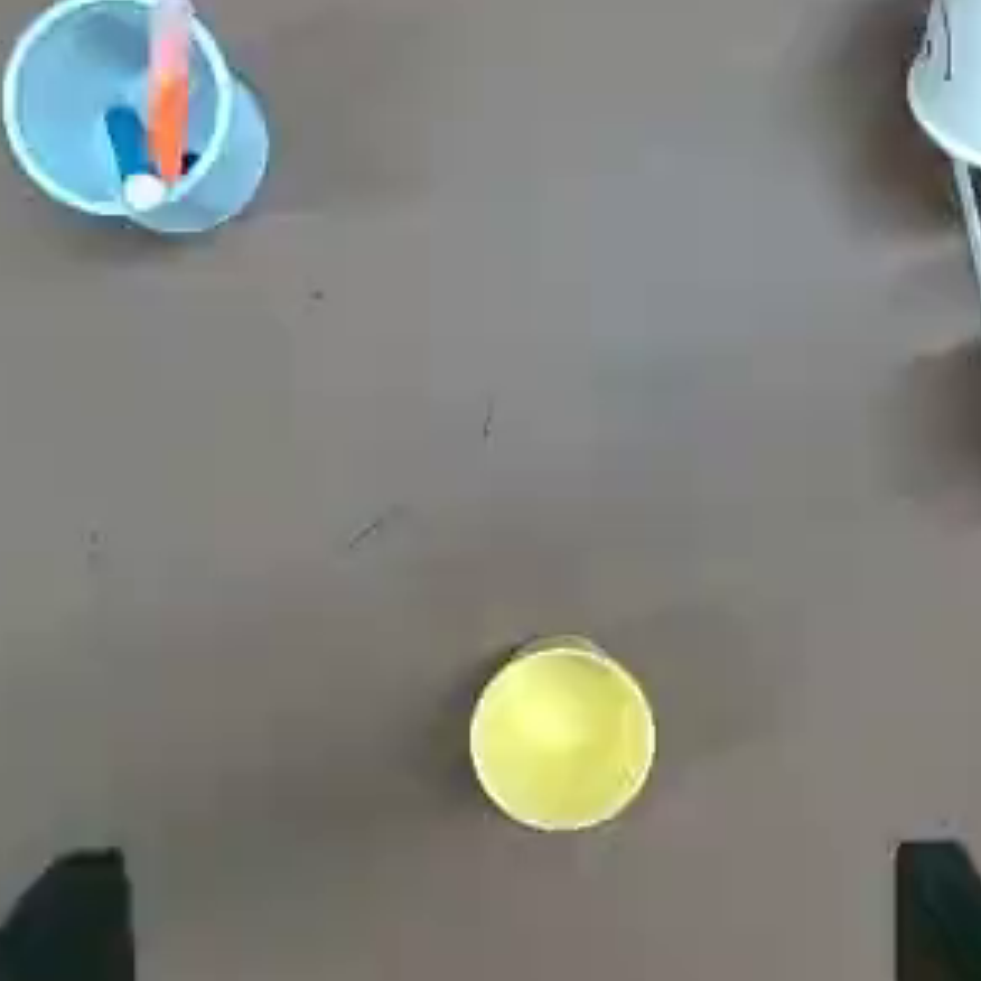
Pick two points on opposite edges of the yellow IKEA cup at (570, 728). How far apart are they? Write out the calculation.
Physical size ≈ 8.2 cm
Edges: (493, 806), (626, 673)
Size in pixels = sqrt((626 - 493)^2 + (806 - 673)^2) = 188 px
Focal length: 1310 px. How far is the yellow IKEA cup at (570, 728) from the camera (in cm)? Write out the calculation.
Distance = focal length * physical size / size in pixels = 1310 * 8.2 / 188 = 57.1 cm
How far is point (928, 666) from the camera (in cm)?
62.5
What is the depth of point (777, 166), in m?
0.619
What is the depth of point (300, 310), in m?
0.614
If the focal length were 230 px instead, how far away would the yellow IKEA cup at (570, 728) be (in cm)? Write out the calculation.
Distance = focal length * physical size / size in pixels = 230 * 8.2 / 188 = 10.0 cm
